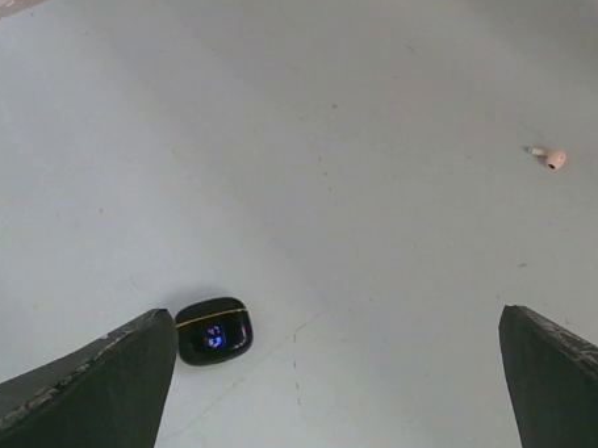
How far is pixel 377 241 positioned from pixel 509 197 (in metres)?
0.124

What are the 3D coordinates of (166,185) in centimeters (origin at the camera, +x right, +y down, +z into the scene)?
(-10.6, -3.0, 46.6)

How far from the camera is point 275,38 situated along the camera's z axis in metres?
0.542

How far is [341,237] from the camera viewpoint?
45.1cm

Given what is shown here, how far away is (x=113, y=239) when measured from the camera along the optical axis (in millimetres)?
443

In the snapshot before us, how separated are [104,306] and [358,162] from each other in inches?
9.10

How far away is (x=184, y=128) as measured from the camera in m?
0.492

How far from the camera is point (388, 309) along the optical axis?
1.396 feet

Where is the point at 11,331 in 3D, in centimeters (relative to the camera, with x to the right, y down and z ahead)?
(-20.1, 7.6, 40.9)

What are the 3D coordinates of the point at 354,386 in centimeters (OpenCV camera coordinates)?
(4.0, 11.7, 39.8)

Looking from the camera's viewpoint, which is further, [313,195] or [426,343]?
[313,195]

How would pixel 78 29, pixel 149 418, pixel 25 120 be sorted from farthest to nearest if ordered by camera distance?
pixel 78 29
pixel 25 120
pixel 149 418

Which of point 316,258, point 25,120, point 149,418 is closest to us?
point 149,418

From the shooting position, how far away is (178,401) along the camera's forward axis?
0.391m

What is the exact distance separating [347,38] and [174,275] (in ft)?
0.923

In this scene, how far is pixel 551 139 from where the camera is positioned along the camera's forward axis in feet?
1.650

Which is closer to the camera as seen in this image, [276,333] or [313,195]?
[276,333]

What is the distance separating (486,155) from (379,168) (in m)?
0.099

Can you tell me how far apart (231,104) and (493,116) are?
23.7cm

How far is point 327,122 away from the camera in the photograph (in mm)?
501

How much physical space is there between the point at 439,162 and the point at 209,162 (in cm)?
19.6

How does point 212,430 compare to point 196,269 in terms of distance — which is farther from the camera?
point 196,269

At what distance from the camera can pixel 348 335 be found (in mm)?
415
